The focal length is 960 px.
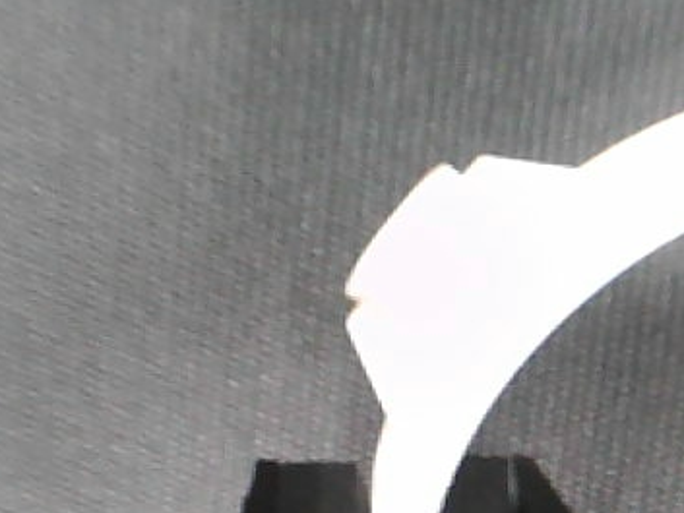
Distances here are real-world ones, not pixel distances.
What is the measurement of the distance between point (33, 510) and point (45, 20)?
0.08m

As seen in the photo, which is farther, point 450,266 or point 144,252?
point 144,252

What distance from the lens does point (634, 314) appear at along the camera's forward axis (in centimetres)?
15.0

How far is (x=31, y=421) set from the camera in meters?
0.16

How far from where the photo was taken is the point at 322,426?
15.6 centimetres

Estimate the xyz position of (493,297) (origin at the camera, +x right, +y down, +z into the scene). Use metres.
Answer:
(0.016, 0.004, 0.103)

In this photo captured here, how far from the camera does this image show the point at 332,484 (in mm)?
107

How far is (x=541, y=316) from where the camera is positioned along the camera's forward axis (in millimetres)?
102

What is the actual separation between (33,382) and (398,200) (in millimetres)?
66

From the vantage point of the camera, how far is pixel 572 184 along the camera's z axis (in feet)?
0.35

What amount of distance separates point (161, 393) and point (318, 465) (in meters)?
0.05

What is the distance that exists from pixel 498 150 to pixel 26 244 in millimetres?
76

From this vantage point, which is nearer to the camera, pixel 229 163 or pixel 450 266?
pixel 450 266

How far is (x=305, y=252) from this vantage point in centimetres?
15.3

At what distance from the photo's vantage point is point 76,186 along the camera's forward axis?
15.4 cm

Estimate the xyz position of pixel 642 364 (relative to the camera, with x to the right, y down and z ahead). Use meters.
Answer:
(0.048, 0.017, 0.150)

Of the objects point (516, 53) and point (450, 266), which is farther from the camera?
point (516, 53)

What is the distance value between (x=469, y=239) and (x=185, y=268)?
2.45 inches

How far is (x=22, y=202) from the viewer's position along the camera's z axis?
15.5cm

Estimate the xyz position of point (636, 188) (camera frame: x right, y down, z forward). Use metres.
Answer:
(0.034, -0.008, 0.110)

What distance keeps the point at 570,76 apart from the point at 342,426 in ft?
0.22
